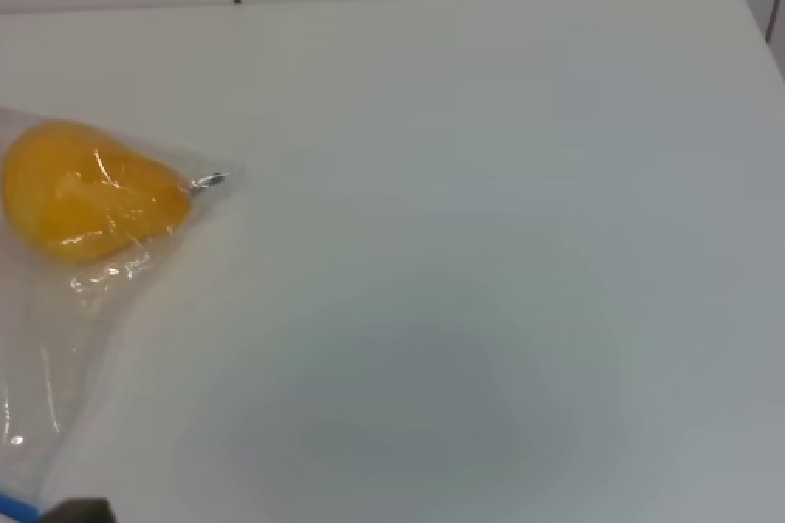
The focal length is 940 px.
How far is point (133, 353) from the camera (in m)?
0.442
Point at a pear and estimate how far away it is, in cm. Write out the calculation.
Pixel: (90, 191)
Endpoints: (57, 257), (119, 141)
Apparent size = √((119 − 57)² + (257 − 141)²) = 132 px
Physical size ≈ 6.9 cm
Distance = focal length × physical size / apparent size = 940 × 6.9 / 132 = 49.1 cm
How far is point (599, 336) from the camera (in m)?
0.447
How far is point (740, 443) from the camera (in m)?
0.408
